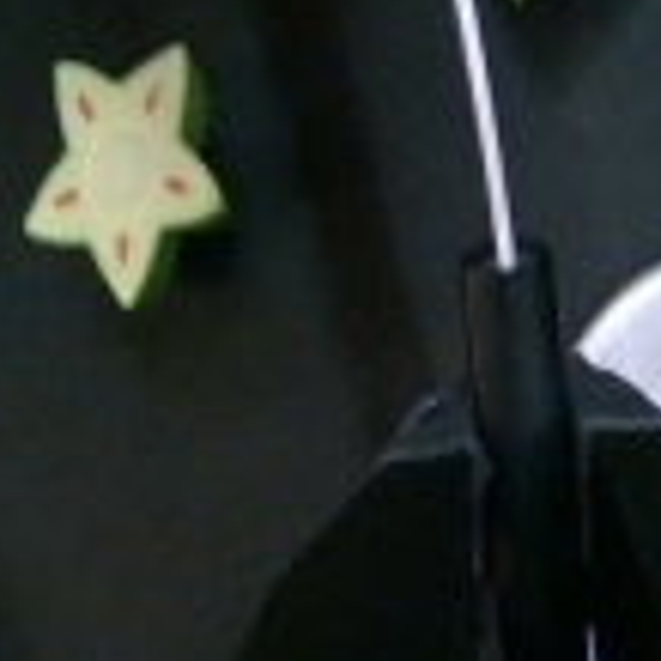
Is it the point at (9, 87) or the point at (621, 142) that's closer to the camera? The point at (621, 142).
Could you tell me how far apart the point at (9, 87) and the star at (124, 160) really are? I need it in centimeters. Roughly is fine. 5 cm.
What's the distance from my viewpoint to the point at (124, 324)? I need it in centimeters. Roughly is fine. 24 cm.
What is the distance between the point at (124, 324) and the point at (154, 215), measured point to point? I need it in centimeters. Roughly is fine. 3 cm.
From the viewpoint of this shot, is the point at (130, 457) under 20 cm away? No.
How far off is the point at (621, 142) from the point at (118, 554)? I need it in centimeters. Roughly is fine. 14 cm.
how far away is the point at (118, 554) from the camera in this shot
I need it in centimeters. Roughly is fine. 24 cm.
